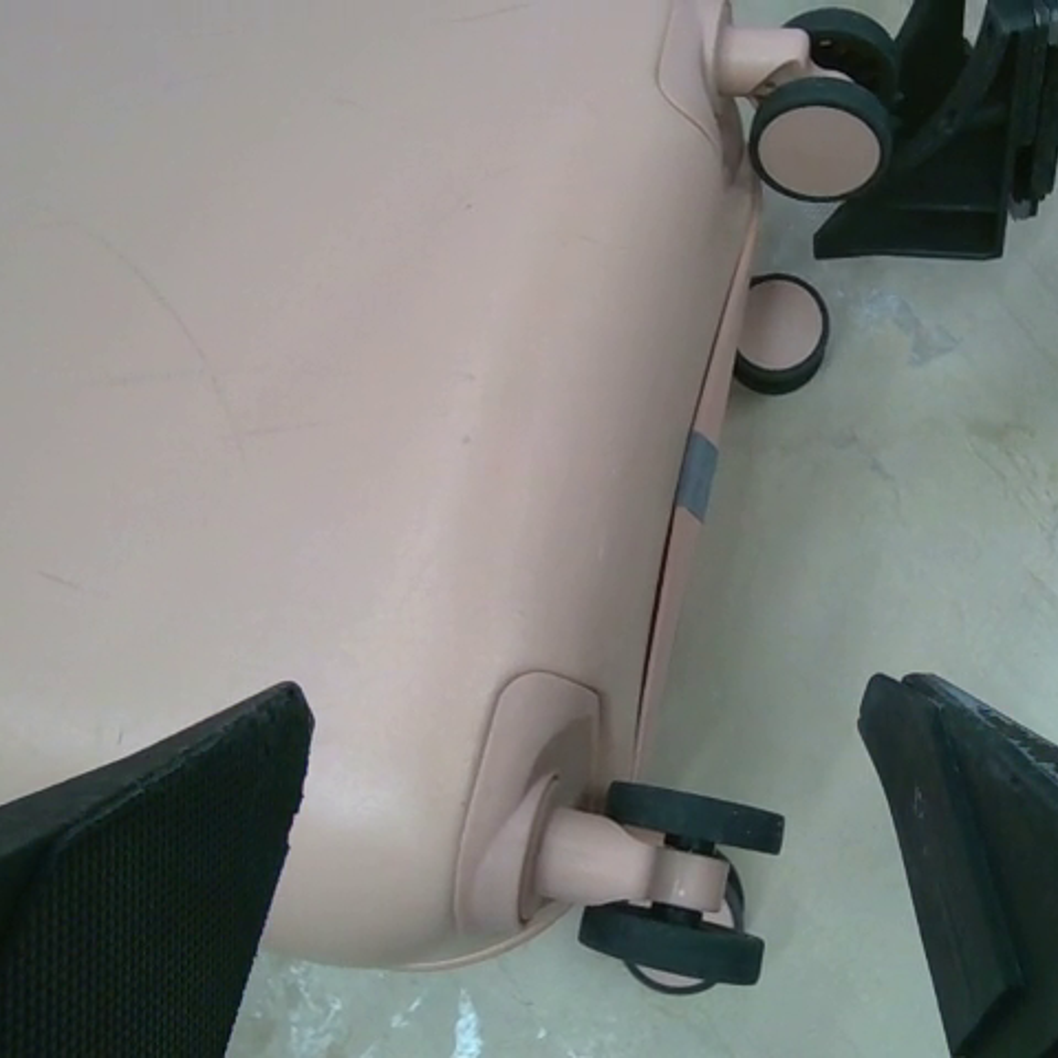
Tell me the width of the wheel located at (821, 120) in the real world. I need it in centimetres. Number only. 5.3
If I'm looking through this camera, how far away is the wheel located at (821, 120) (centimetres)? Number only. 35.0
